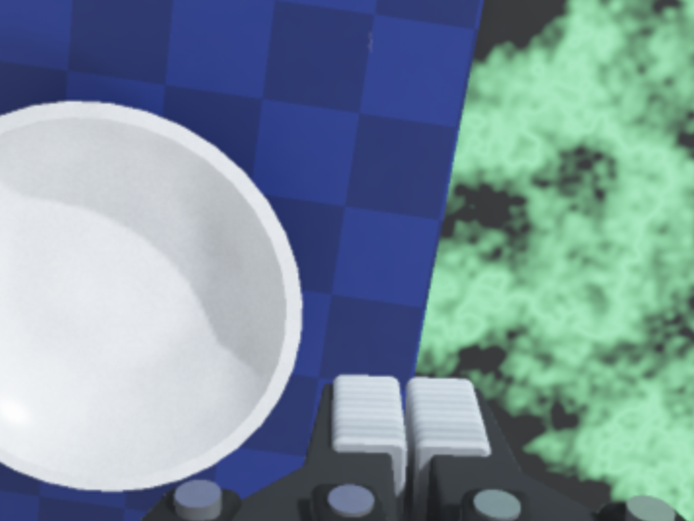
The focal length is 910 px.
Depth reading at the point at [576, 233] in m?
0.195
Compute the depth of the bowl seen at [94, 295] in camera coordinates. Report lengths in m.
0.195
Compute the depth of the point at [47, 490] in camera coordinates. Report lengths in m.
0.216
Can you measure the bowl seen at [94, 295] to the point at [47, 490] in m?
0.053
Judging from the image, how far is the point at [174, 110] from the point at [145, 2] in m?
0.022
